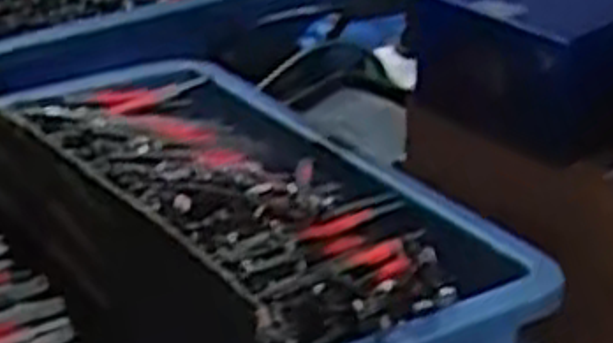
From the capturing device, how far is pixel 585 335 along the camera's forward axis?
1.795 ft

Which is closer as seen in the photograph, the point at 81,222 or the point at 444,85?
the point at 81,222

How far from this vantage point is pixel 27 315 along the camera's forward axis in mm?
485

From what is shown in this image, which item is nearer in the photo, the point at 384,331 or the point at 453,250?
the point at 384,331

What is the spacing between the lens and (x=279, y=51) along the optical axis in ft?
2.583

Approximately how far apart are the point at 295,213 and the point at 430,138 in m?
0.121

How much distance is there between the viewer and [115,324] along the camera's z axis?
0.526 metres

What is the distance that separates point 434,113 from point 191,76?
143 mm

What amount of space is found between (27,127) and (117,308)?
0.096 meters

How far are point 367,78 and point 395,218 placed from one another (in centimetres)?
30.8

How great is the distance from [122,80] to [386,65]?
0.701ft

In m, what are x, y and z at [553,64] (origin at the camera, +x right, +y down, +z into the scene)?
(0.113, -0.049, 0.542)

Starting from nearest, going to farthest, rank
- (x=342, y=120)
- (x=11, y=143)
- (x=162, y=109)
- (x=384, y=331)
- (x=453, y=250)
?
(x=384, y=331)
(x=453, y=250)
(x=11, y=143)
(x=162, y=109)
(x=342, y=120)

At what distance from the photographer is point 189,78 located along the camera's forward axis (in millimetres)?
659

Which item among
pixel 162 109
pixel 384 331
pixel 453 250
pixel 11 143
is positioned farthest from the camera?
pixel 162 109

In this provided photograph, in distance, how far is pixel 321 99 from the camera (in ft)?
2.580

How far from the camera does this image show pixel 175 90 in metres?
0.639

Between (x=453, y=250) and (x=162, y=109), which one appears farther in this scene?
(x=162, y=109)

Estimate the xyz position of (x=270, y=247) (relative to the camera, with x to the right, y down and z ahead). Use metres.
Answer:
(-0.014, 0.030, 0.473)

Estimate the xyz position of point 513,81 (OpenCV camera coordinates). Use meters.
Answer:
(0.097, -0.042, 0.554)

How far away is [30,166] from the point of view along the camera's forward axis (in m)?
0.547

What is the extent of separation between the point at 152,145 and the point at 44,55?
0.174 metres

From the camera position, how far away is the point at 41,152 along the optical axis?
53.6 cm
